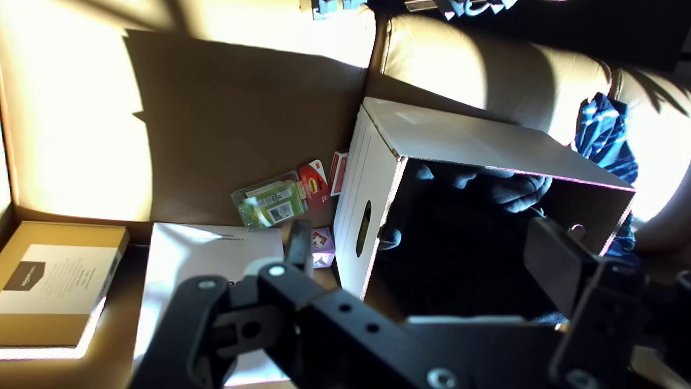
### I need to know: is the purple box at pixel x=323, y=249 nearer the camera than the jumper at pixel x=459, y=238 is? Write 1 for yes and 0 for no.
0

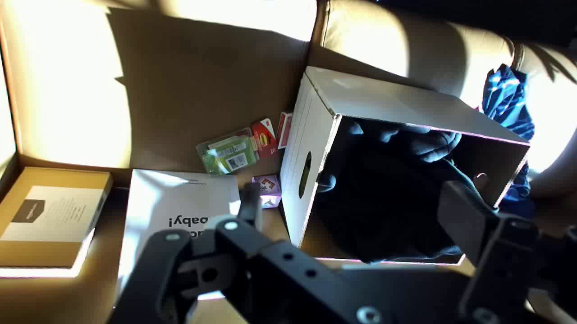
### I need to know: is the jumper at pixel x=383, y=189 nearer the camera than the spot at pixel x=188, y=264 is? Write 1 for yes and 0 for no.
0

